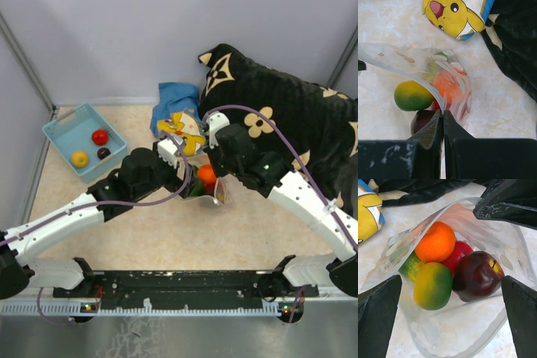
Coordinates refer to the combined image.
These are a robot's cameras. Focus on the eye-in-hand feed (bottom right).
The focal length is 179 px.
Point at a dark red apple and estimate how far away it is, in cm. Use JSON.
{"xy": [477, 275], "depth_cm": 25.5}
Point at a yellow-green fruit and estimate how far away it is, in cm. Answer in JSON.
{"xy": [433, 285], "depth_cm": 26.2}
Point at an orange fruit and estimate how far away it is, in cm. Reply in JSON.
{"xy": [435, 241], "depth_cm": 27.7}
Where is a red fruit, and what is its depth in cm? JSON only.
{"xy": [457, 255], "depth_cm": 30.1}
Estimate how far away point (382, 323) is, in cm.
11.0
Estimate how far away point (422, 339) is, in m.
0.34
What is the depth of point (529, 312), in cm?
9.7
